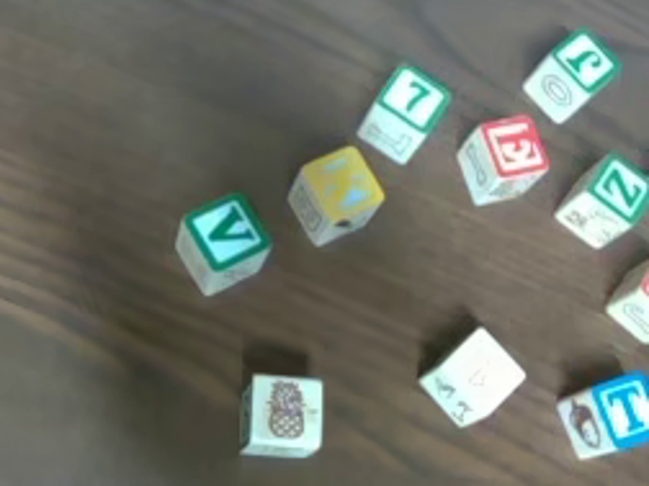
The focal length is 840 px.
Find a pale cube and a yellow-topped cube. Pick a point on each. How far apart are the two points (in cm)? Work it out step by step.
Pale cube: at (475, 379), depth ~ 37.1 cm
Yellow-topped cube: at (336, 196), depth ~ 38.2 cm
Gap across the image ~ 10.3 cm
Depth gap = 38.2 - 37.1 = 1.1 cm
Total distance = sqrt(gap across the image**2 + depth gap**2) = sqrt(10.3**2 + 1.1**2) = 10.4 cm
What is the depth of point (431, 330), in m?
0.41
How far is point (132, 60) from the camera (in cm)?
41.6
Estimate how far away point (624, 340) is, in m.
0.43
